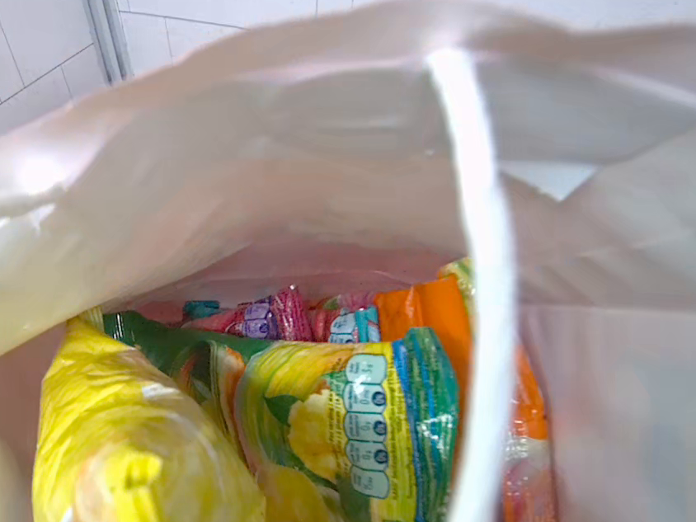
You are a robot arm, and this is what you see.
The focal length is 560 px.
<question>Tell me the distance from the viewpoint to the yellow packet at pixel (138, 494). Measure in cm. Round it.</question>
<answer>From the lens, the yellow packet at pixel (138, 494) is about 7 cm away.</answer>
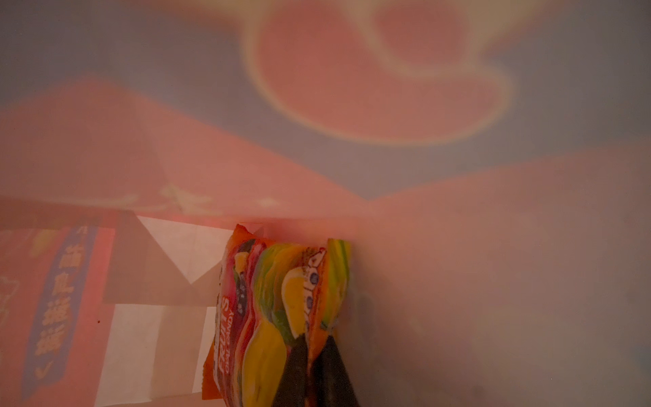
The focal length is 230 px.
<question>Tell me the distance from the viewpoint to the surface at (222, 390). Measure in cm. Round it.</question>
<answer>From the lens, the surface at (222, 390) is about 13 cm away.</answer>
